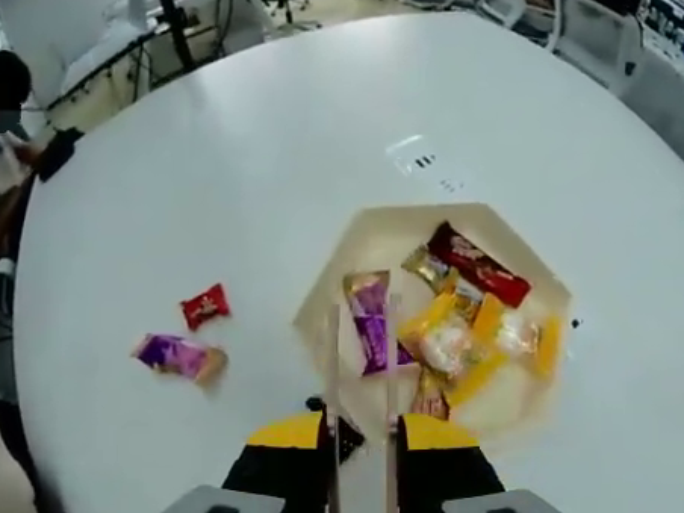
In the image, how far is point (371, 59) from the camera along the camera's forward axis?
1.568ft

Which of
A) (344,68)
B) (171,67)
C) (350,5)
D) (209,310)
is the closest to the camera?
(209,310)

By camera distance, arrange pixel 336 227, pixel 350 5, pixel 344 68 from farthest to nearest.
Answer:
pixel 350 5, pixel 344 68, pixel 336 227

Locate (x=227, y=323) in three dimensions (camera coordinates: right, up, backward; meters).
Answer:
(-0.097, -0.055, -0.255)

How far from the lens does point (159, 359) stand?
0.718ft

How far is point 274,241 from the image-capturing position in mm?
293

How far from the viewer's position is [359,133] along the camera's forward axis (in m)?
0.366

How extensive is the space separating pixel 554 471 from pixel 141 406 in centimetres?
35.0

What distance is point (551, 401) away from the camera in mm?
199

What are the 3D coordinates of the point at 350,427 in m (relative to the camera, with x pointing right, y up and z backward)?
(0.004, -0.120, -0.203)

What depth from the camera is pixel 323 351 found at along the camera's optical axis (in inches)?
9.39

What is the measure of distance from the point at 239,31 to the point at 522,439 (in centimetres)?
266.5

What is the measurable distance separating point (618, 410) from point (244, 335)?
13.50 inches

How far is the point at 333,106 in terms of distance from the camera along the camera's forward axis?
0.401 meters

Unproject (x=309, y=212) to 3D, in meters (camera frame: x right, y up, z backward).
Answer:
(-0.032, 0.043, -0.308)

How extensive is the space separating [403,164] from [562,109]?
0.343m

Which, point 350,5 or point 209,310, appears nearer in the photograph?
point 209,310

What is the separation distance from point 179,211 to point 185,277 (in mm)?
89

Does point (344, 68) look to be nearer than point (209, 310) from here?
No

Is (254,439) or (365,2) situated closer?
(254,439)

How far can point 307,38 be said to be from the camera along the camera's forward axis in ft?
1.818

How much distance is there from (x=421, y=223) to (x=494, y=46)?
1.873 ft

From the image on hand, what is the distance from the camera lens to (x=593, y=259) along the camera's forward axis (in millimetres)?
262
